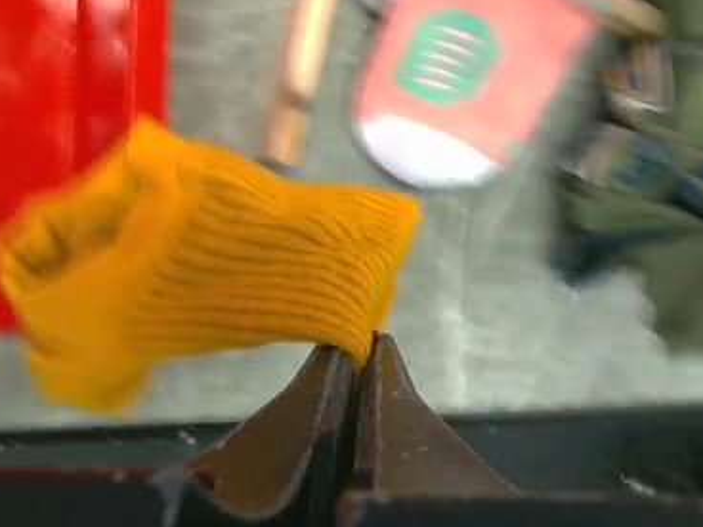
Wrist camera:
(1) what's the real distance the surface at 216,182 to the surface at 71,522
Measure in centimetres.
Solution: ~12.2 centimetres
(2) For this photo, is the surface at 71,522 or the surface at 474,325 closer to the camera?
Solution: the surface at 71,522
(3) Which is closest to the camera between the surface at 216,182 and the surface at 598,470?
Solution: the surface at 216,182
(4) Ranking the surface at 142,41 and the surface at 474,199 by distance from the camera, which comes out farther?
Solution: the surface at 474,199
(5) What's the depth of the surface at 390,220 in this frame, in centimetres?
Solution: ~16.3 centimetres
(6) How distant is the surface at 474,325 from the surface at 474,199, in centimetres?
Solution: ~7.3 centimetres
